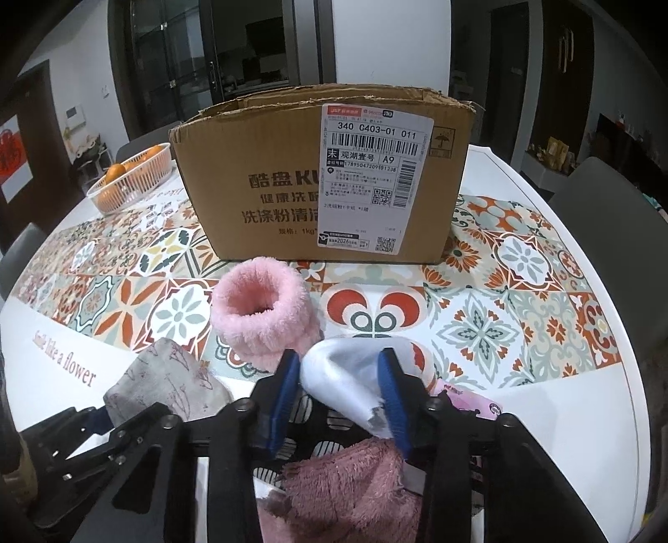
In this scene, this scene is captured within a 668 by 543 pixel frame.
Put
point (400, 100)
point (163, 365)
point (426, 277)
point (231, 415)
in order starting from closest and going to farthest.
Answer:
point (231, 415) < point (400, 100) < point (163, 365) < point (426, 277)

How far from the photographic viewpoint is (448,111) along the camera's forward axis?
0.13 m

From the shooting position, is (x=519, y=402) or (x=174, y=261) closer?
(x=519, y=402)

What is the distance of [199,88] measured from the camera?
80.17 inches

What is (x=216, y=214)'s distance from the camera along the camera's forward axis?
0.20 m

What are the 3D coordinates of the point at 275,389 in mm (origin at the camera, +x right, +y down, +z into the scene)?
(-22, 37, 86)

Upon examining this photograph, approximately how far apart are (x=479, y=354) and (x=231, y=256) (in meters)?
0.24

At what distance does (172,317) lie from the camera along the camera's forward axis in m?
0.21

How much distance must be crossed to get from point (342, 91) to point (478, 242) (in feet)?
0.76

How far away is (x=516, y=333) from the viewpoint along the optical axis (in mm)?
181

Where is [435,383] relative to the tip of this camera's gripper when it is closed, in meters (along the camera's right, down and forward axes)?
(0.067, 0.030, 0.033)

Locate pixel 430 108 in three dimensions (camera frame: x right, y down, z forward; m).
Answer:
(0.059, -0.114, 0.127)

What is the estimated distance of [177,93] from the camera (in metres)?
1.08

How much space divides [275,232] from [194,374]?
0.444ft

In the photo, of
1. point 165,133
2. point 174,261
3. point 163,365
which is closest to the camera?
point 163,365

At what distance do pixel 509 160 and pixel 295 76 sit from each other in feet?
7.36

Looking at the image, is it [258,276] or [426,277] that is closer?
[258,276]

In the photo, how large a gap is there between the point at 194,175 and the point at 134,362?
155 millimetres

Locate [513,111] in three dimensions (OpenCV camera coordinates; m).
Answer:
(1.820, -1.831, 1.720)

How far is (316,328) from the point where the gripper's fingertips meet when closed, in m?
0.05

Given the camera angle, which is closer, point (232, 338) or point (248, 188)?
point (232, 338)

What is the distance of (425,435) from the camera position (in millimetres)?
64

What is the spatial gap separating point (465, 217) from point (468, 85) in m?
3.56

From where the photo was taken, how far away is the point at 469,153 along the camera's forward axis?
460 millimetres

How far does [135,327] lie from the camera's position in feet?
0.66

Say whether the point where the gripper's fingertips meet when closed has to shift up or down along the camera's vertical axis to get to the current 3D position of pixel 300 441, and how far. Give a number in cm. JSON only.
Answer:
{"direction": "down", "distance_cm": 3.5}

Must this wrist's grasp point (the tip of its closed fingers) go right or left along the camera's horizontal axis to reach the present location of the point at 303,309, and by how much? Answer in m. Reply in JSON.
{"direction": "left", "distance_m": 0.022}
